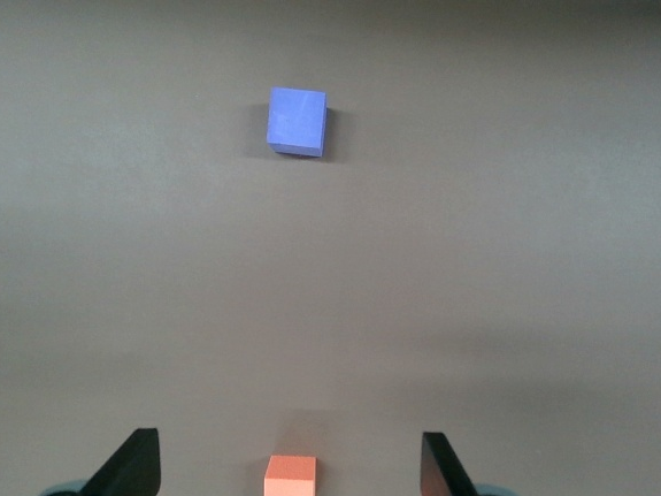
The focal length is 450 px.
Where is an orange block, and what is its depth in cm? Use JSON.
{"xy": [291, 474], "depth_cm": 55.0}
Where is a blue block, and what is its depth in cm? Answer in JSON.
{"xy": [296, 126], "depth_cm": 48.8}
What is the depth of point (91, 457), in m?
0.60
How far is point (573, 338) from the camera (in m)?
0.56
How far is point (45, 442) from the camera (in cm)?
59.6
